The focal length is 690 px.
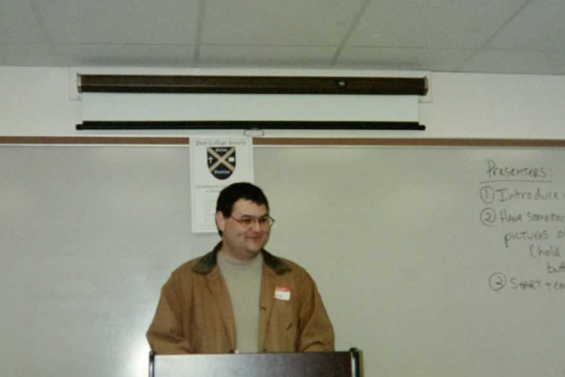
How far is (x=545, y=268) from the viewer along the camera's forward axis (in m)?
3.68

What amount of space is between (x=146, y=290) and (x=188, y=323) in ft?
2.80

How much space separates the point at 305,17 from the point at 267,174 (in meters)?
0.84

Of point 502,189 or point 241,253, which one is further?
point 502,189

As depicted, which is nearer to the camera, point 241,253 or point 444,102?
point 241,253

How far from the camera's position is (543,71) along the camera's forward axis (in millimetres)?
3872

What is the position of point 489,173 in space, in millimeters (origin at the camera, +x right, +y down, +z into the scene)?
(1099, -77, 3710)

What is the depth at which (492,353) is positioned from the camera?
3551 mm

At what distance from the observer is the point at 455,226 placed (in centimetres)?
364

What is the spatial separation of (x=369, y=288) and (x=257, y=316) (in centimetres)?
103

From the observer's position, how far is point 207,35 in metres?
3.23

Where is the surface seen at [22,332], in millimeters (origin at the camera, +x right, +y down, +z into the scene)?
(-1231, 681, 3246)

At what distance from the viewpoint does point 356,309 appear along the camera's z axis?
3.48 meters

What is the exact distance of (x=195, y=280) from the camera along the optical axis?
2604 millimetres

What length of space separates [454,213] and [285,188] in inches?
35.7

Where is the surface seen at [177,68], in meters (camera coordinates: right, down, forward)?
(-0.55, -0.63, 3.60)

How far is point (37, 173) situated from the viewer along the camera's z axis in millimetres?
3393

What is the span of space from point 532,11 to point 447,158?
2.92 ft

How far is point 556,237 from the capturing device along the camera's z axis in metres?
3.72

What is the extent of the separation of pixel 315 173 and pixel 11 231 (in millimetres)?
1530
